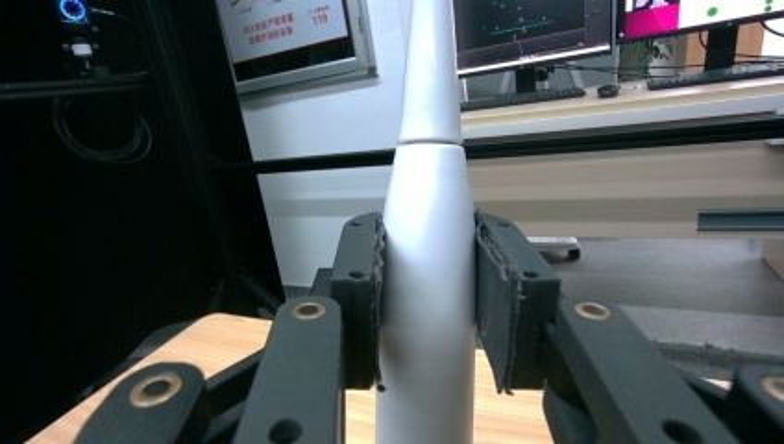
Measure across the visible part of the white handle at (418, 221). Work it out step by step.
Real span: about 2.3 cm
Endpoints: (384, 220), (473, 224)
Apparent span = sqrt((473 - 384)^2 + (224 - 220)^2) = 89 px
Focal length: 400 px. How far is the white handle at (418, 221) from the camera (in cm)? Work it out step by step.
Distance = focal length * real span / apparent span = 400 * 2.3 / 89 = 10.3 cm
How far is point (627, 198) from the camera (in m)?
1.148
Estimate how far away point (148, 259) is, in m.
1.354
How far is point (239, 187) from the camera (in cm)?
143.5
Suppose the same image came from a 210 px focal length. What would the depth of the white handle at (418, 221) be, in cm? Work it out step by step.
Distance = focal length * real span / apparent span = 210 * 2.3 / 89 = 5.4 cm
